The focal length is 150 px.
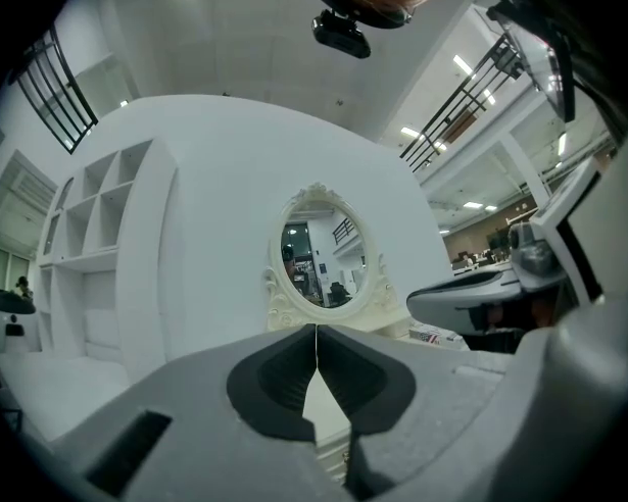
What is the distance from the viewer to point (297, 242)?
29.96 inches

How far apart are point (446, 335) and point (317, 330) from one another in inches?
22.79

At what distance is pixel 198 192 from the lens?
2.274ft

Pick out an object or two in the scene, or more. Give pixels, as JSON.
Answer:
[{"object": "mirror", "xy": [318, 262]}]

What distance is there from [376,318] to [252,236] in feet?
2.34

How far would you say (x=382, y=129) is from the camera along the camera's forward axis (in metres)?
3.73

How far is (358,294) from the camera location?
28.92 inches

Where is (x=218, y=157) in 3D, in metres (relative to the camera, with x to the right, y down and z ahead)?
(-0.596, -0.578, 0.779)

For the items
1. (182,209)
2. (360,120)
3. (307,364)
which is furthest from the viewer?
(360,120)

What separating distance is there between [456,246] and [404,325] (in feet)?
24.92

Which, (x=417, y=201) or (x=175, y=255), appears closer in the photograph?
(x=175, y=255)

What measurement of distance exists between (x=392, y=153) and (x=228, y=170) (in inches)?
57.86

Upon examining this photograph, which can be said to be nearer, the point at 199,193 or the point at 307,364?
the point at 307,364

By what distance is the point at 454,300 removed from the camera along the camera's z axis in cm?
8.9

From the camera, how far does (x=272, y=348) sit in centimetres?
7.4

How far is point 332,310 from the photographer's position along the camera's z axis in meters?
0.66

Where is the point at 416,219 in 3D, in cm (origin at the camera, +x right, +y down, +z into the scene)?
(77.9, -23.9, 103.4)

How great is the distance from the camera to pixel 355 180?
0.98 m
